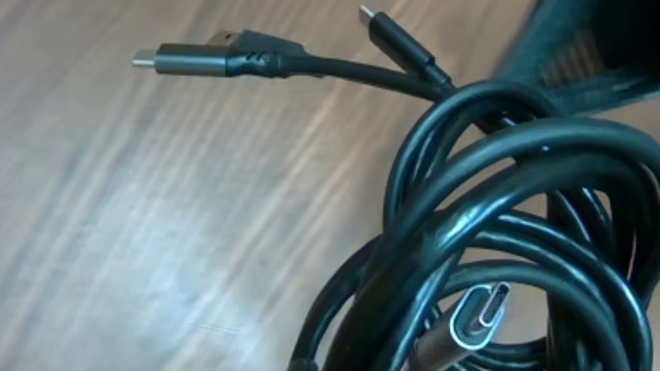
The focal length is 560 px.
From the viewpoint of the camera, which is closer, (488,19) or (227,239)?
(227,239)

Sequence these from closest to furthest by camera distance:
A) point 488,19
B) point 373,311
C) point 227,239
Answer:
point 373,311 → point 227,239 → point 488,19

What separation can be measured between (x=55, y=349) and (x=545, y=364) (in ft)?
0.983

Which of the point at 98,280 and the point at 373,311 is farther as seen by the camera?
the point at 98,280

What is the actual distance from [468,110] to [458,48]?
35.1 cm

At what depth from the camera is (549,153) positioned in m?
0.110

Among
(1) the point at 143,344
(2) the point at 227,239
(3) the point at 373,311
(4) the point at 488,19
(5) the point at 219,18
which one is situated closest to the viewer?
(3) the point at 373,311

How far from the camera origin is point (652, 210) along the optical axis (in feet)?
0.380

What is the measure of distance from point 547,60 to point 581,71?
16mm

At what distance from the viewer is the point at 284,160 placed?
0.397 metres

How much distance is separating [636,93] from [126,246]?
29.6 centimetres

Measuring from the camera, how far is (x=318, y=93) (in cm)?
42.0

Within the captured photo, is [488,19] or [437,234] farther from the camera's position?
[488,19]

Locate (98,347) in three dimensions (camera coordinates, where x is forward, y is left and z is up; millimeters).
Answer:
(333, 137, -96)

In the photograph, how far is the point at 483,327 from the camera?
0.117m

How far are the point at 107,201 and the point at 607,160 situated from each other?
1.048 feet

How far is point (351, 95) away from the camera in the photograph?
425 mm

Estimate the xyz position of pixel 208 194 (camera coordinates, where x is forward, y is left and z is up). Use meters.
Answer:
(0.377, 0.081, -0.006)

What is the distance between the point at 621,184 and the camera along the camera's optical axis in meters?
0.114

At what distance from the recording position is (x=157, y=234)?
1.187 ft

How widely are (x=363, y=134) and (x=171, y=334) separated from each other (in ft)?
0.629

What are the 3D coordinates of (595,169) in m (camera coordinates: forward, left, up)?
(0.112, -0.054, 0.003)

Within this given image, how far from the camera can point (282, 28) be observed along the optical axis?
1.416ft
